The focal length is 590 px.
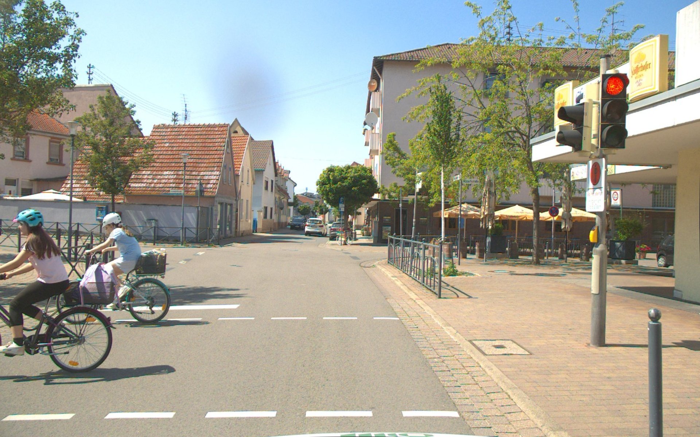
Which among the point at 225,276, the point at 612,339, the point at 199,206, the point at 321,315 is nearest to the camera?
the point at 612,339

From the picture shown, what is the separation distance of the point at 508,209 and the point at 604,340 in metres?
29.1

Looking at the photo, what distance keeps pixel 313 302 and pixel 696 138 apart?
22.8ft

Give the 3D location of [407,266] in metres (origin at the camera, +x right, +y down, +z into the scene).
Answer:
(1.42, 1.33, 16.06)

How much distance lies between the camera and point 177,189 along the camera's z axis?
38424 millimetres

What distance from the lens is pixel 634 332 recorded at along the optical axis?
7.54 metres

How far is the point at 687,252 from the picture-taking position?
1102cm

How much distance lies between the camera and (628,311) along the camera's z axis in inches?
366

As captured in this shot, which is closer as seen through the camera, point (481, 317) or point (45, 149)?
point (481, 317)

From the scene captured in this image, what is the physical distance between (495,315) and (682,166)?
17.3ft

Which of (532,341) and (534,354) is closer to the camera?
(534,354)

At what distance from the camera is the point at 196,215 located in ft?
110

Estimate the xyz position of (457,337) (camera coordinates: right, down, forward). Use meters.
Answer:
(1.28, 1.47, 7.40)

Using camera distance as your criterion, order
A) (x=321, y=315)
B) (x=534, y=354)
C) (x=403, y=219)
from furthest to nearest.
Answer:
1. (x=403, y=219)
2. (x=321, y=315)
3. (x=534, y=354)

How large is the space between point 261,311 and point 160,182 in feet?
105

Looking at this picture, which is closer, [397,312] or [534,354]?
[534,354]

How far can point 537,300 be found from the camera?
10.4 metres

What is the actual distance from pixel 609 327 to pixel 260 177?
52.4 meters

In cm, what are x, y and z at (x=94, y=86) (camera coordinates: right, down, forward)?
(-2129, -999, 4807)

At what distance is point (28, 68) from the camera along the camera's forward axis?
474 inches

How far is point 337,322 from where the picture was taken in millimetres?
8283

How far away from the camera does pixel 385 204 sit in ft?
134

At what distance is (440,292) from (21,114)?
32.8 feet
